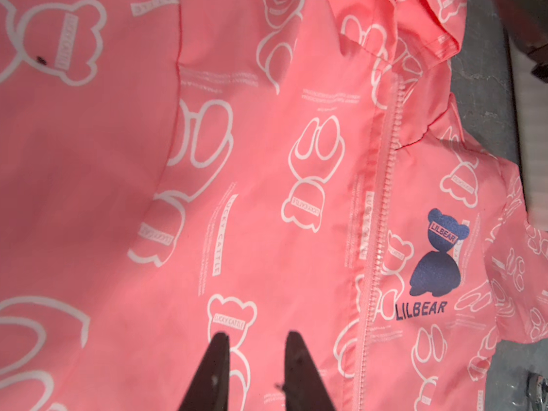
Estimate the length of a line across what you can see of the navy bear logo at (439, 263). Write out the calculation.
Real span ≈ 6.0 cm
Edges: (431, 293), (453, 217)
Span in pixels = √((453 − 431)² + (293 − 217)²) = 79 px
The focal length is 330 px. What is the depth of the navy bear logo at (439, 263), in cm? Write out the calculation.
Depth = focal length × real span ÷ span in pixels = 330 × 6.0 ÷ 79 = 25.1 cm
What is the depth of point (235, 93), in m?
0.139
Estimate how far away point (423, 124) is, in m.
0.250
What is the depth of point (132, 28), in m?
0.128
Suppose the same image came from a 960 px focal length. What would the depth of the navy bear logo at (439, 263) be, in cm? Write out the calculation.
Depth = focal length × real span ÷ span in pixels = 960 × 6.0 ÷ 79 = 72.9 cm
